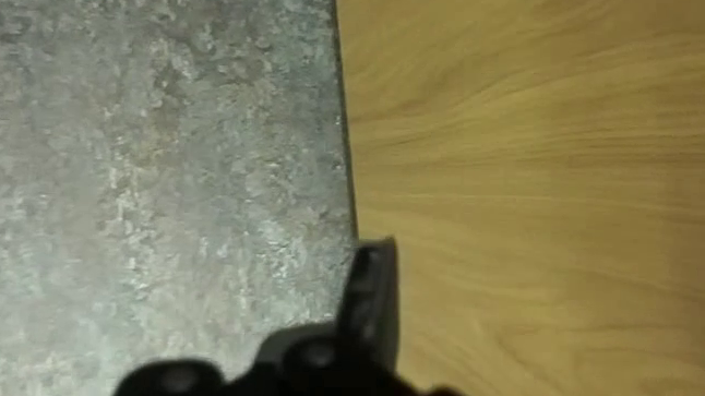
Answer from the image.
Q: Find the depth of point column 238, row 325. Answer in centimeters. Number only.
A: 83.7
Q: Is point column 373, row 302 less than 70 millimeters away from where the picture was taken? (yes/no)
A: No.
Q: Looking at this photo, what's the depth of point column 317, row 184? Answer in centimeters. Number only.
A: 85.4
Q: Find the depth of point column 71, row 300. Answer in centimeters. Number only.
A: 80.5
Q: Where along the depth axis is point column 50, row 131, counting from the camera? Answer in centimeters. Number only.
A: 79.8
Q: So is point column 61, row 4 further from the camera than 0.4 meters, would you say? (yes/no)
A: Yes.
